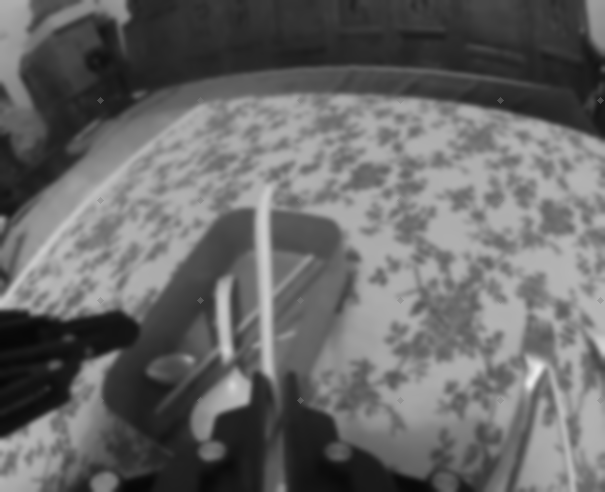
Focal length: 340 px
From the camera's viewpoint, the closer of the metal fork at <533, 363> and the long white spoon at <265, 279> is the long white spoon.
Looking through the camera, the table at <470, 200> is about 34.7 centimeters away.
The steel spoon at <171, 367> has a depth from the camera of 25.2 centimeters.
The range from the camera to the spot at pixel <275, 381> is 11.7 centimeters.
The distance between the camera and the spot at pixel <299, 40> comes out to 118.2 centimeters.
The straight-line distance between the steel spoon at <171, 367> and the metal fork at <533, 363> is 28.9 centimeters.
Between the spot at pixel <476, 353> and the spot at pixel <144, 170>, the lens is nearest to the spot at pixel <476, 353>.
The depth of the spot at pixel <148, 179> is 53.9 centimeters.
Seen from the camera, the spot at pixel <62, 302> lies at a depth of 36.4 centimeters.
